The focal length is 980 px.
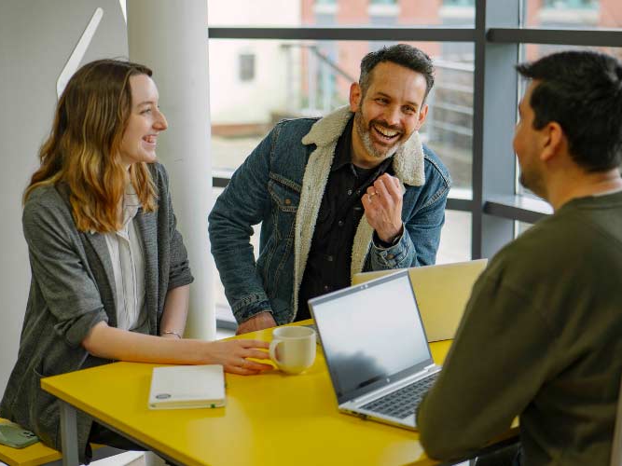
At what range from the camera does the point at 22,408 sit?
2.32 metres

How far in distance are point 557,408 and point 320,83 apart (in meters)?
4.03

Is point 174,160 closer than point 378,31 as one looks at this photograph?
Yes

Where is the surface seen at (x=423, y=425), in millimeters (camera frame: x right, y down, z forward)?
(180, 308, 1569)

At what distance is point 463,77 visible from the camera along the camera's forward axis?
172 inches

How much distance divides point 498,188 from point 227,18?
2900mm

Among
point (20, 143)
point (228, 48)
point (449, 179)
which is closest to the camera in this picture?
point (449, 179)

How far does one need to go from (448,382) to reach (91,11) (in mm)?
2400

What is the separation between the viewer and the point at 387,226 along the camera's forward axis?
255 centimetres

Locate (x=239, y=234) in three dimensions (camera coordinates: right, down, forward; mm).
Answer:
(-212, 4, 2882)

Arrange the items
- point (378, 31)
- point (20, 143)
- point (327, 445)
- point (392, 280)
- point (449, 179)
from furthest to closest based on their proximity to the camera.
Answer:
point (378, 31) → point (20, 143) → point (449, 179) → point (392, 280) → point (327, 445)

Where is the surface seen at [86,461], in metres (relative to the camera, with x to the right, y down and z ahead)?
(-0.50, 0.51, 2.16)

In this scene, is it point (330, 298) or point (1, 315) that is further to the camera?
point (1, 315)

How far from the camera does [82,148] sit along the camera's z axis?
2327 millimetres

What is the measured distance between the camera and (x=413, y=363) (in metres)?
2.04

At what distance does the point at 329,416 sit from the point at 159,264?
0.88m

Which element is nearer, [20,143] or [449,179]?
[449,179]

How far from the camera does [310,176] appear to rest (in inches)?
110

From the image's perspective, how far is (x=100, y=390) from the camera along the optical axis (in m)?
1.97

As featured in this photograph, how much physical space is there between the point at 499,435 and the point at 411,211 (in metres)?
1.08

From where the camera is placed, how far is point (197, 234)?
3.32m

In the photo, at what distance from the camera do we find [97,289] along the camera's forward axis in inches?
90.3

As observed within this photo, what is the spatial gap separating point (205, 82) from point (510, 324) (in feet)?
6.65
